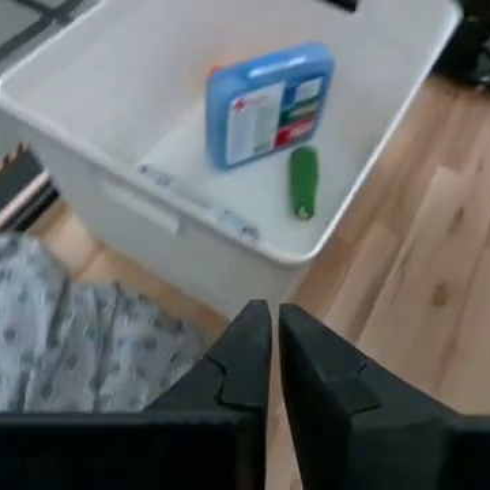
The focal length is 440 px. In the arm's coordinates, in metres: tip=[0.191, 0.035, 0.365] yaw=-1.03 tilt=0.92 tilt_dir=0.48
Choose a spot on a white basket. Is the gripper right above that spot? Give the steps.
White basket: pixel (101, 94)
Going straight down, the gripper lands at: (221, 475)
Error right in the picture: about -0.138 m
Error up in the picture: about 0.342 m
Picture right, in the arm's axes = (cos(yaw), sin(yaw)) = (cos(-1.03), sin(-1.03)) = (0.515, -0.857)
Picture up, in the arm's axes = (-sin(yaw), cos(yaw)) = (0.857, 0.515)
Move = error right * picture right + error up * picture up = -0.138 * (0.515, -0.857) + 0.342 * (0.857, 0.515) = (0.222, 0.294) m
Target = tip + move = (0.191, 0.035) + (0.222, 0.294) = (0.413, 0.329) m
Distance to move = sqrt(0.222^2 + 0.294^2) = 0.368 m
Lined up (within 0.02 m)? 0.368 >= 0.02, so no
